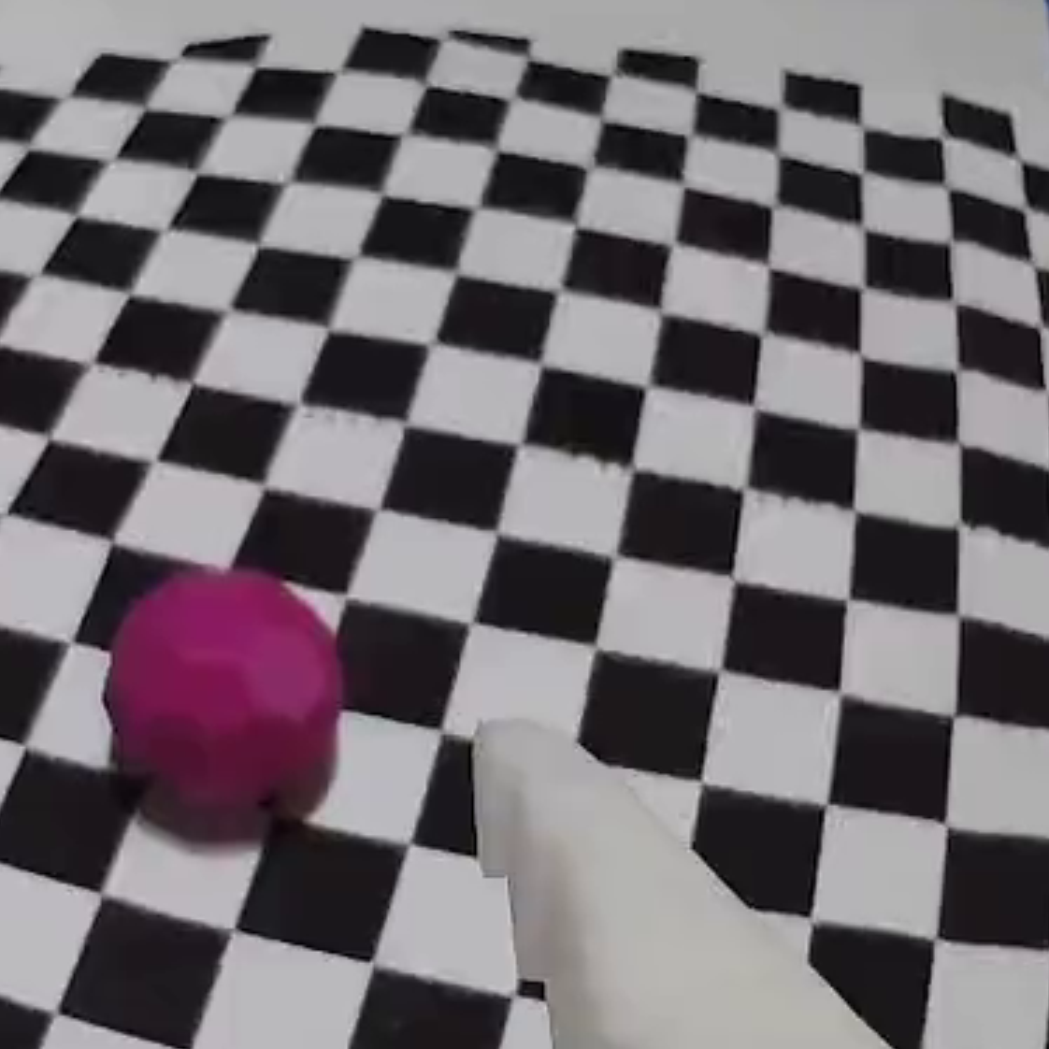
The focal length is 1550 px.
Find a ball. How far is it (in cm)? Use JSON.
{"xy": [225, 696], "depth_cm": 20.2}
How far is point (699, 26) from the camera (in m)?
0.357
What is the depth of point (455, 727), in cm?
23.1
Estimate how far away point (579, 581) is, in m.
0.249
